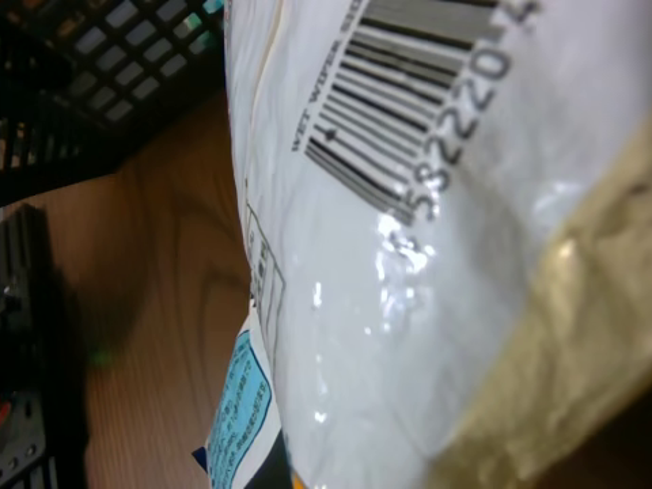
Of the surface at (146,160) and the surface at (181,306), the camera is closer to the surface at (181,306).
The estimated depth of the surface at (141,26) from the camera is 397 millimetres.
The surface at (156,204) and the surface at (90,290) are 107 millimetres apart.
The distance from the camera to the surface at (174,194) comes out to 446 millimetres.
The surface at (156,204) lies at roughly 452 millimetres from the camera.
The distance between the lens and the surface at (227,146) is 441 millimetres.
